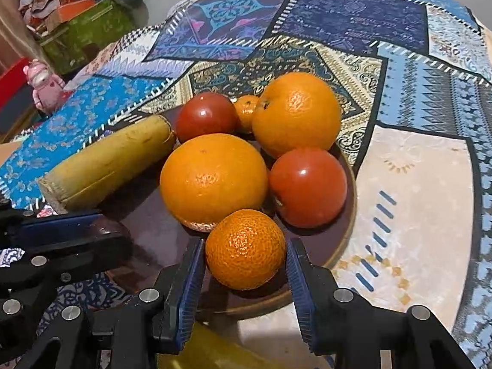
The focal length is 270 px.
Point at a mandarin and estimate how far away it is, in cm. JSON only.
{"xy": [246, 248], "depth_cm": 10.5}
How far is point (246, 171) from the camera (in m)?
0.141
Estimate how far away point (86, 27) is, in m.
1.036
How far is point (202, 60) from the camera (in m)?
0.325
